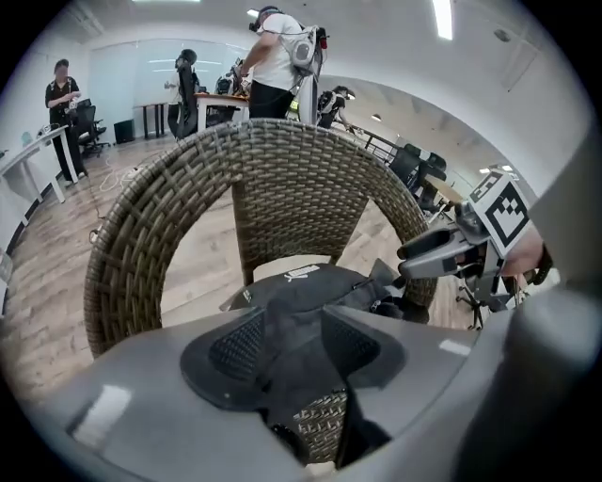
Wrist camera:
Prompt: how far away is the surface at x=220, y=259 from the camera in this shot
[a] 0.82 metres
[b] 0.24 metres
[c] 0.44 metres
[d] 0.13 metres
Response: a

Prompt: Going by depth from the camera, is the surface at x=212, y=302 the nearer one relative to the surface at x=381, y=252?
[a] No
[b] Yes
Response: b

Prompt: Can you tell me which is farther away, the surface at x=387, y=223 or the surface at x=391, y=239?
[a] the surface at x=387, y=223
[b] the surface at x=391, y=239
Response: a

Prompt: How far away does the surface at x=186, y=319 sit from the point where this was shot?
[a] 0.28 metres
[b] 0.14 metres
[c] 0.57 metres
Response: c

Prompt: Measure how far the surface at x=220, y=259 and the surface at x=390, y=242 are from each other.
[a] 1.64 metres
[b] 8.43 metres
[c] 2.83 metres
[d] 4.88 metres
Response: a

